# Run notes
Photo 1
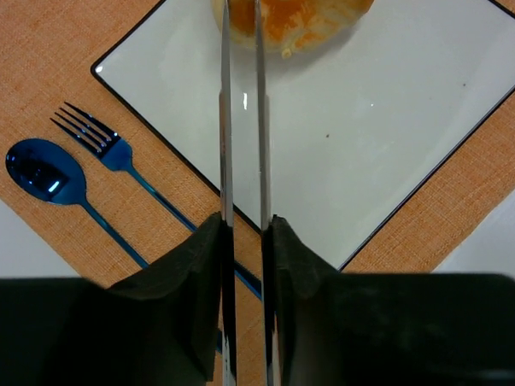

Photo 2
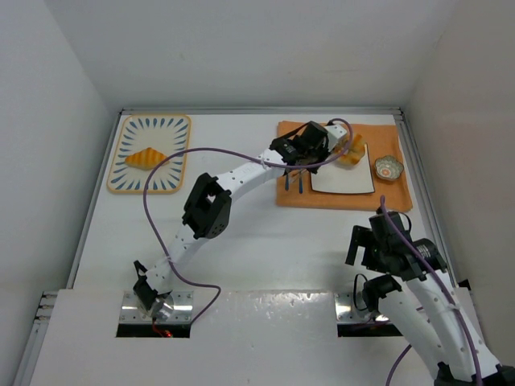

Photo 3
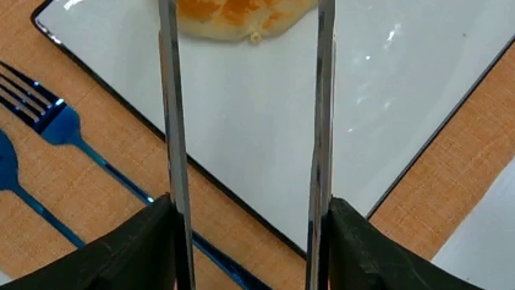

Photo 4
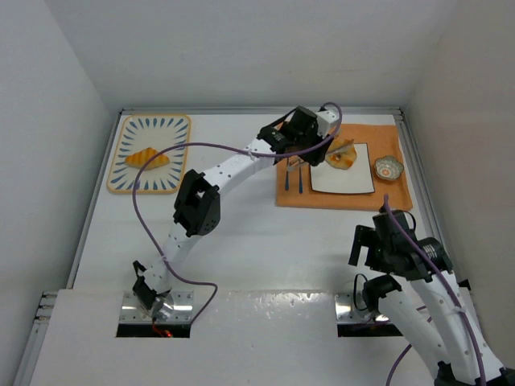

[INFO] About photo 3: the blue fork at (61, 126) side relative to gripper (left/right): Left.
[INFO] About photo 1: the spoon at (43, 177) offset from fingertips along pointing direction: 7.2 centimetres.
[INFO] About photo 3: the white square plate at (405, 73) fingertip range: 18.5 centimetres.
